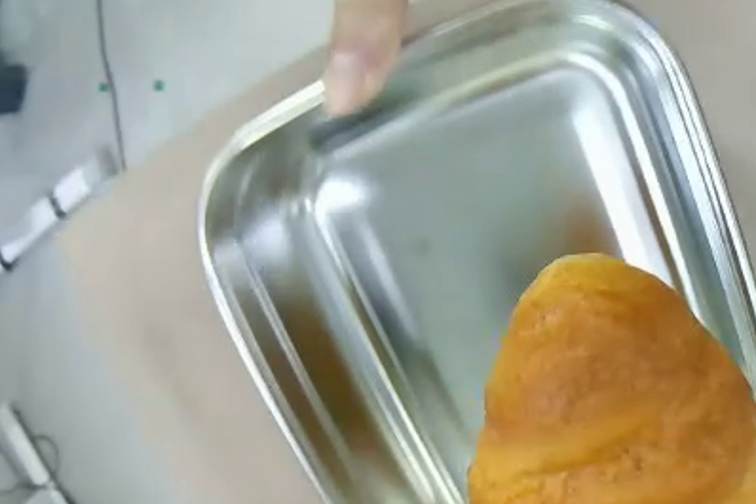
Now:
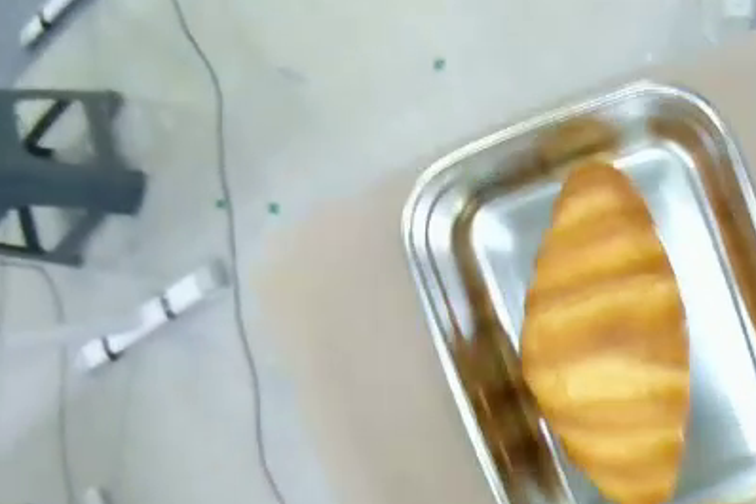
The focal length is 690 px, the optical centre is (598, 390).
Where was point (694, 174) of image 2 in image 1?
[620, 102]
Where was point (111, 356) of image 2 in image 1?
[5, 266]
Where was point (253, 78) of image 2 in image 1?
out of view
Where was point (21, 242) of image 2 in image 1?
out of view
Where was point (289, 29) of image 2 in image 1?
out of view
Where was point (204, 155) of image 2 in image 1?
[84, 39]
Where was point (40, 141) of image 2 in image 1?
out of view
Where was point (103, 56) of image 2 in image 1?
out of view
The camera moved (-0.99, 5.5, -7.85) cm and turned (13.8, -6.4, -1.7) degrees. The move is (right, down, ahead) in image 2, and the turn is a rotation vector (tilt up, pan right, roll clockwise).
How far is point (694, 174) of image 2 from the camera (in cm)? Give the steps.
Match in image 1: (620, 102)
Lens distortion: too large to triangulate
Depth by eye ~ 28.0 cm
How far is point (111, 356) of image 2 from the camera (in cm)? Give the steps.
Match in image 1: (5, 266)
Lens distortion: too large to triangulate
Depth by eye ~ 132.3 cm
